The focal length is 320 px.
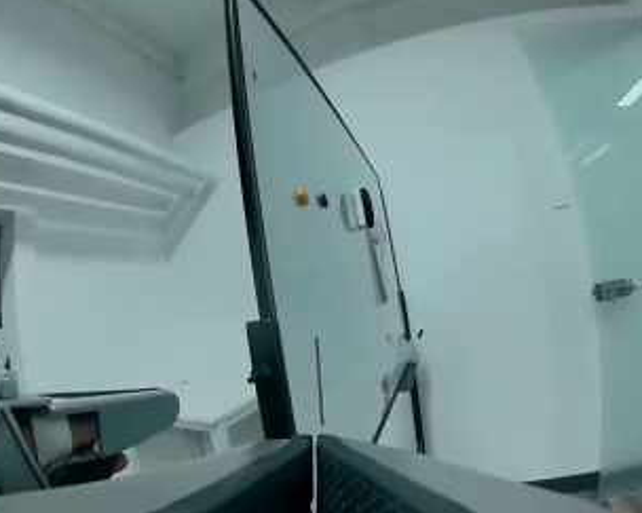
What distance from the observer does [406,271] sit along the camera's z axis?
5.081 feet

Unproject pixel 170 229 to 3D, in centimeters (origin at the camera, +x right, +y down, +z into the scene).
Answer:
(-110.4, -21.1, 220.5)

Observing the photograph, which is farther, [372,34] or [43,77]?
[372,34]

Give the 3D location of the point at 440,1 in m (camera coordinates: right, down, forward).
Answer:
(0.746, -1.608, 1.658)

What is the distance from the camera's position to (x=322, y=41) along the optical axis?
1.946 meters

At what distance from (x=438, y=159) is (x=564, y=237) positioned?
27.89 inches

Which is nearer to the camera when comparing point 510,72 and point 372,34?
point 510,72

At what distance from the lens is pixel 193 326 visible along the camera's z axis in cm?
206.4

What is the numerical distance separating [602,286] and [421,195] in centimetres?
95.4

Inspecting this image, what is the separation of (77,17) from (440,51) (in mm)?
2273

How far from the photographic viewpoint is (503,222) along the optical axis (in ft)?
4.545

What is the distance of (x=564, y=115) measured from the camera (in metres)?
1.285

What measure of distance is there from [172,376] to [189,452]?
0.589 meters

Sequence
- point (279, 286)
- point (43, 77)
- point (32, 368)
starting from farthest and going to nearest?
1. point (43, 77)
2. point (32, 368)
3. point (279, 286)

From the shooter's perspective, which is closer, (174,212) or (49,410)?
(49,410)

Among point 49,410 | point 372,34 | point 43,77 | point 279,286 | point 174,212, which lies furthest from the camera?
point 174,212

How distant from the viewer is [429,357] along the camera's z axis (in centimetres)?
147.2

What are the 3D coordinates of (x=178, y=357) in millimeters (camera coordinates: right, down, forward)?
(-1007, 709, 2065)

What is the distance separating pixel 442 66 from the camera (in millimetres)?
1543

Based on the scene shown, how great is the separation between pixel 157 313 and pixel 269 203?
1946 millimetres

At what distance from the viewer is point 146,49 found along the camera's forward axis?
2.039m

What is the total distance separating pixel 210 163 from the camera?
6.888 feet

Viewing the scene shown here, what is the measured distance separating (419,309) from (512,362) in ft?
1.675
